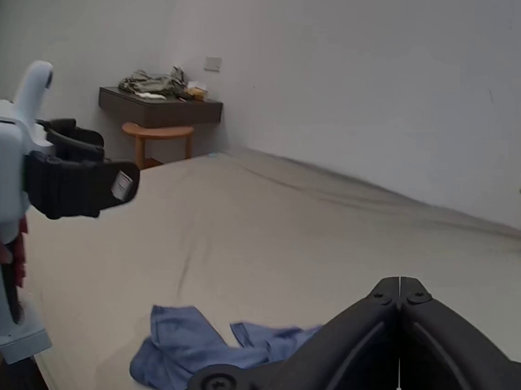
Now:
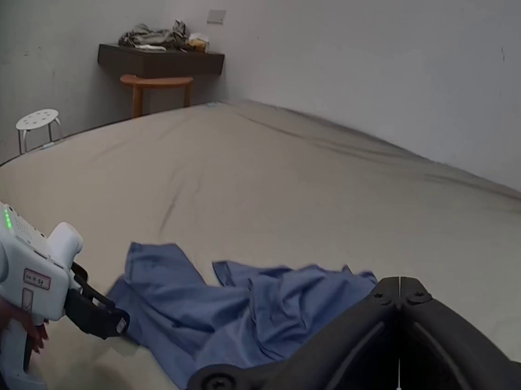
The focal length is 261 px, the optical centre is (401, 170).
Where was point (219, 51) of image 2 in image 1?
[217, 99]
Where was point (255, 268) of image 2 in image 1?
[270, 329]
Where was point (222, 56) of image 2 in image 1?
[220, 105]
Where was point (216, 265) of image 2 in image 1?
[234, 326]
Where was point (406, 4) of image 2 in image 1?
[396, 53]
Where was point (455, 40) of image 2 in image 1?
[445, 86]
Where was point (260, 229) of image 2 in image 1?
[270, 290]
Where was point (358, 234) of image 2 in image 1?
[361, 289]
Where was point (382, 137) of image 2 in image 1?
[380, 184]
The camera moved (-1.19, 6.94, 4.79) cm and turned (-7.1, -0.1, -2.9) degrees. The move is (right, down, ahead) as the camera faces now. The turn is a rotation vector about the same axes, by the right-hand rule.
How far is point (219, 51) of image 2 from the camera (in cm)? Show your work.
Match in image 1: (217, 99)
Lens distortion: too large to triangulate
Depth by eye: about 135.3 cm
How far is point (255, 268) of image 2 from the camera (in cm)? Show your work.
Match in image 1: (270, 329)
Lens distortion: too large to triangulate
Depth by eye: about 39.6 cm
